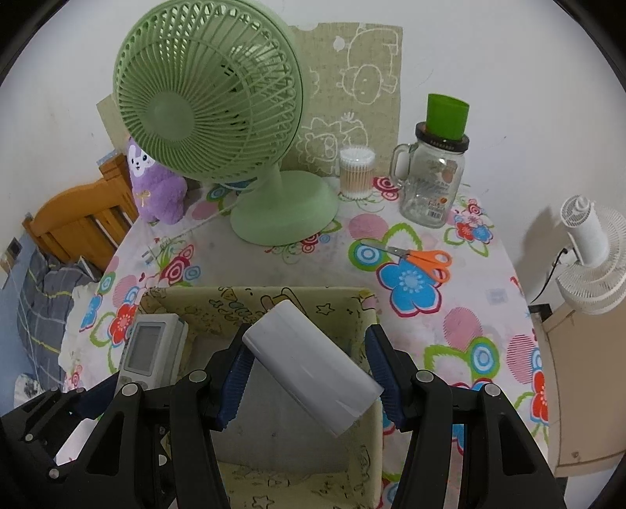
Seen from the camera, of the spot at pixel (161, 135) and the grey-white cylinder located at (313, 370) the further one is the spot at pixel (161, 135).
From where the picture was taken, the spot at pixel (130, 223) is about 565 mm away.
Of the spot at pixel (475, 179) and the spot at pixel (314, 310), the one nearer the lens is the spot at pixel (314, 310).
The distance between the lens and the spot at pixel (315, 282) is 289 mm.
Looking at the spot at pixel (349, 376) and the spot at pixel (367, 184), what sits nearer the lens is the spot at pixel (349, 376).
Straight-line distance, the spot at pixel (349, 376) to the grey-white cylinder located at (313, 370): 13 mm.
